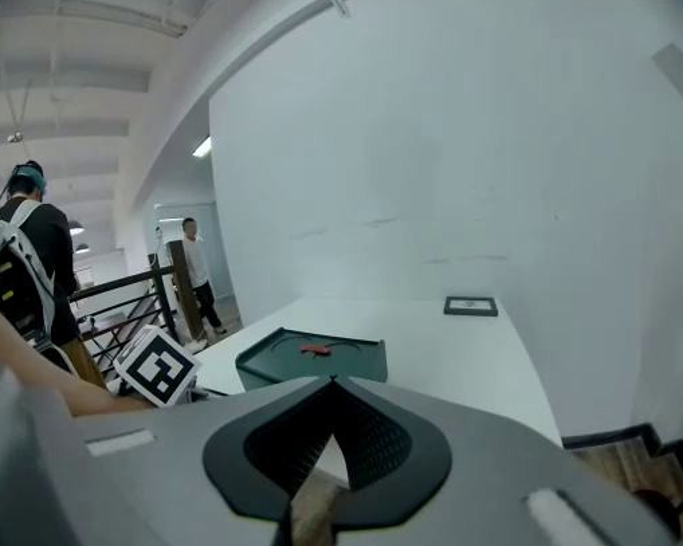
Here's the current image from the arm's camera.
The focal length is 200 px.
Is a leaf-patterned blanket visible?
no
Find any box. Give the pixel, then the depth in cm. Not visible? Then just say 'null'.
x=309, y=357, 33.7 cm
